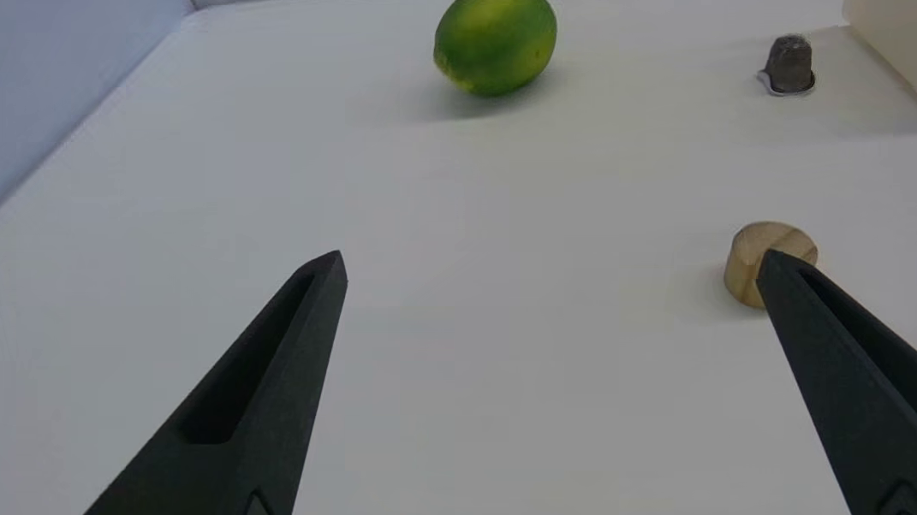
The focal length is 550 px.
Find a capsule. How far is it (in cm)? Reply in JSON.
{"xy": [788, 64], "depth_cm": 32.8}
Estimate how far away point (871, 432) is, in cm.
8.3
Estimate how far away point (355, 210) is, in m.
0.300
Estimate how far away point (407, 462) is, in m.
0.194
